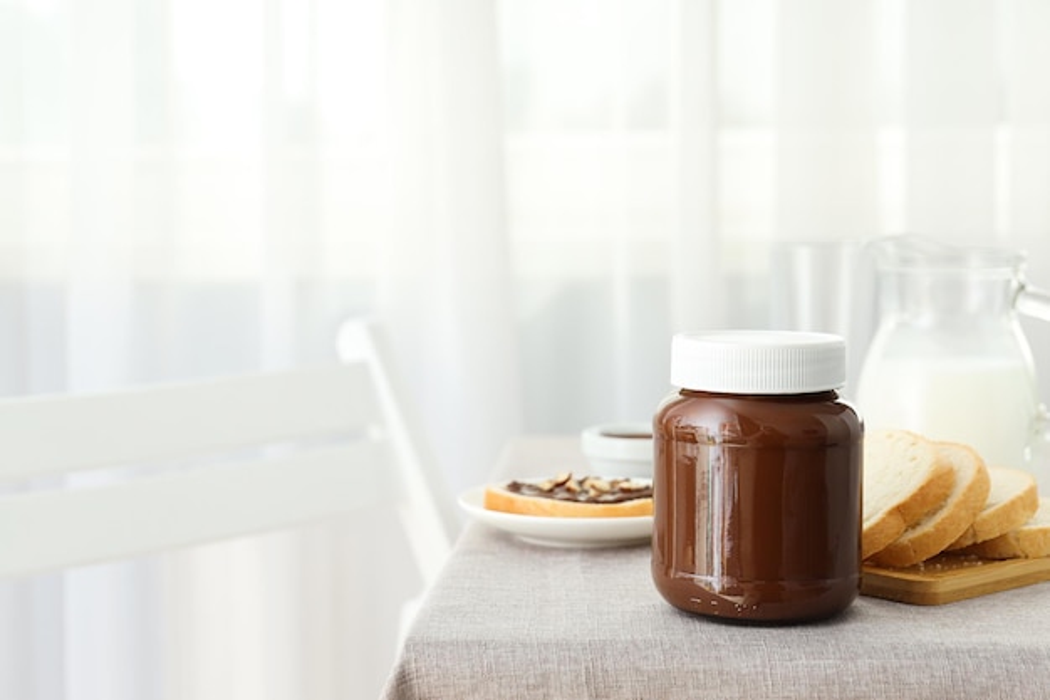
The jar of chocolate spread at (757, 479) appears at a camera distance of 97 cm.
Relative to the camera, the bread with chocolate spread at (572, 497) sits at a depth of 118 cm.
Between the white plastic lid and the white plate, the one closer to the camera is the white plastic lid.
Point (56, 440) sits 134 cm from the camera.
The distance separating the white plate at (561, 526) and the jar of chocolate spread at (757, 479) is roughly 19 cm.
